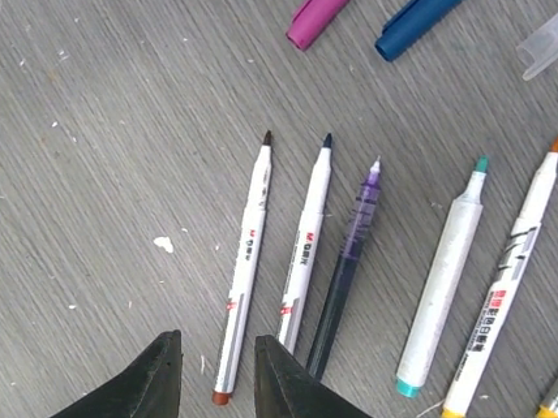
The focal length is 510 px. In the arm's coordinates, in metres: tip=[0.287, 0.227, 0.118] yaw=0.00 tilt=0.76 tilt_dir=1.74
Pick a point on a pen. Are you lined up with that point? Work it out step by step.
Pen: at (237, 304)
Spot straight below the gripper: (252, 294)
Error right in the picture: about -0.007 m
Error up in the picture: about -0.004 m
Picture right, in the arm's axes = (cos(yaw), sin(yaw)) = (cos(0.00), sin(0.00)) = (1.000, 0.000)
Picture up, in the arm's axes = (-sin(yaw), cos(yaw)) = (0.000, 1.000)
Move = error right * picture right + error up * picture up = -0.007 * (1.000, 0.000) + (-0.004) * (0.000, 1.000) = (-0.007, -0.004) m
Target = tip + move = (0.287, 0.227) + (-0.007, -0.004) = (0.280, 0.223) m
Distance to move = sqrt((-0.007)^2 + (-0.004)^2) = 0.008 m
Lined up (within 0.02 m)? 0.008 < 0.02, so yes
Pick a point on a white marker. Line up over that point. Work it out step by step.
White marker: at (467, 209)
Spot straight below the gripper: (252, 294)
Error right in the picture: about 0.094 m
Error up in the picture: about 0.041 m
Picture right, in the arm's axes = (cos(yaw), sin(yaw)) = (cos(0.00), sin(0.00)) = (1.000, 0.000)
Picture up, in the arm's axes = (-sin(yaw), cos(yaw)) = (0.000, 1.000)
Move = error right * picture right + error up * picture up = 0.094 * (1.000, 0.000) + 0.041 * (0.000, 1.000) = (0.094, 0.041) m
Target = tip + move = (0.287, 0.227) + (0.094, 0.041) = (0.381, 0.268) m
Distance to move = sqrt(0.094^2 + 0.041^2) = 0.103 m
Already lined up (within 0.02 m)? 0.103 >= 0.02, so no
